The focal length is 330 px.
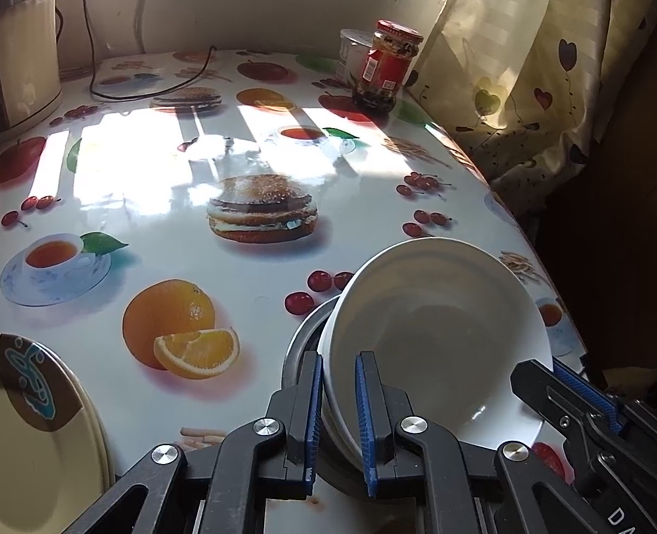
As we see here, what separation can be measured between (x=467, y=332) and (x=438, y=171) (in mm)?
277

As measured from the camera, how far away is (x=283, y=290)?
9.10 inches

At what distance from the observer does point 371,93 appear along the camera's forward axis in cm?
41.4

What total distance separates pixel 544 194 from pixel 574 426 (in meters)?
0.61

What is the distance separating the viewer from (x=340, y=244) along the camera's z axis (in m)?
0.27

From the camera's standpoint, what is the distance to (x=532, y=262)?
33.0cm

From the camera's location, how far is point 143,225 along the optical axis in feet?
0.76

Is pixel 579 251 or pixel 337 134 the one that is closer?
pixel 337 134

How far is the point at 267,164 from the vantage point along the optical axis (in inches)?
12.13

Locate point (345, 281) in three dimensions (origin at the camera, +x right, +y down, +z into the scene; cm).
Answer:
(1.3, 1.1, 25.0)

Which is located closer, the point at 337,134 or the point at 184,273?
the point at 184,273

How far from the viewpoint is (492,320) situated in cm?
15.4

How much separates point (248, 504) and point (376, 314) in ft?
0.36

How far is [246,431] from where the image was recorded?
75 millimetres

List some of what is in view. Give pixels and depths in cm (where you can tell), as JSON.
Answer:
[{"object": "white bowl", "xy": [437, 342], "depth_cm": 16.2}, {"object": "metal dish", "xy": [303, 348]}]

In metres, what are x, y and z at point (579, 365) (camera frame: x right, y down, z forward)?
(0.264, 0.101, 0.261)

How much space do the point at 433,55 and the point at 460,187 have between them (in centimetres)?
33.3

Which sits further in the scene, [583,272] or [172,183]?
[583,272]
